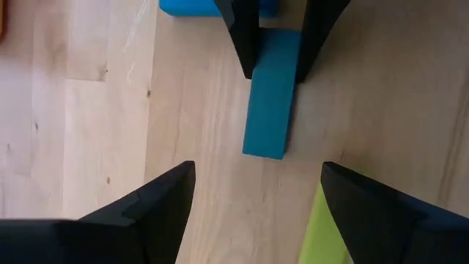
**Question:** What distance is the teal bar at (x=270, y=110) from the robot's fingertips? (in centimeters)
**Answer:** 4.3

